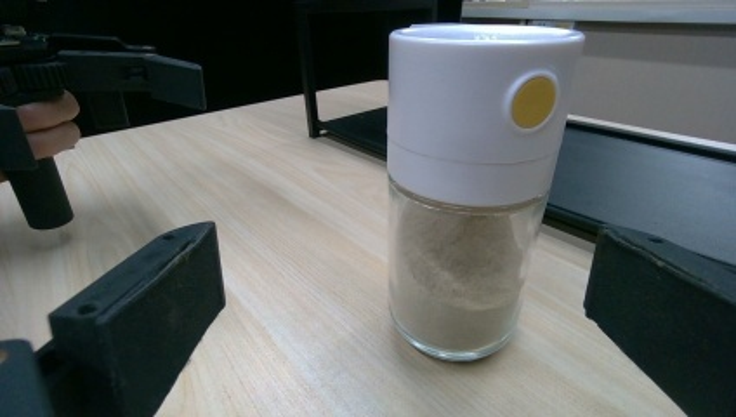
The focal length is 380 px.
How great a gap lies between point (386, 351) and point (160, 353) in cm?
12.9

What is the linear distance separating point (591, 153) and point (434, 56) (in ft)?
1.10

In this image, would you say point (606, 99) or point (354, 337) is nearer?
point (354, 337)

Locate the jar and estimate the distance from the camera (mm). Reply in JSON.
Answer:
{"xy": [473, 190], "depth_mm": 123}

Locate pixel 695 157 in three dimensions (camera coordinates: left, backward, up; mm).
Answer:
(-313, -357, 49)

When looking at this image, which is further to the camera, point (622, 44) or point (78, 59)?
point (622, 44)

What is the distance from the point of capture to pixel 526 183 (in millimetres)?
124

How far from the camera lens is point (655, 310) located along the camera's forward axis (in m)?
0.08

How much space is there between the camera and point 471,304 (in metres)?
0.15

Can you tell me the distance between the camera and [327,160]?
1.282 feet

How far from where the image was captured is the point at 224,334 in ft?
0.63

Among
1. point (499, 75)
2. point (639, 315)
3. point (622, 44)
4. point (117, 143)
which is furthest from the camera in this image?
point (622, 44)

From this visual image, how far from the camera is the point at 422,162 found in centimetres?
12.5

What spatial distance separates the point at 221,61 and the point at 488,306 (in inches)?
51.93

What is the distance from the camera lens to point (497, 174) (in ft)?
0.39

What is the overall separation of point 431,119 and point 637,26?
62.10 inches

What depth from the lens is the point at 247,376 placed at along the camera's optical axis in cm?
17.0

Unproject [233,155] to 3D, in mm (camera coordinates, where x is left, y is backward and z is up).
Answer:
(146, -413, 58)
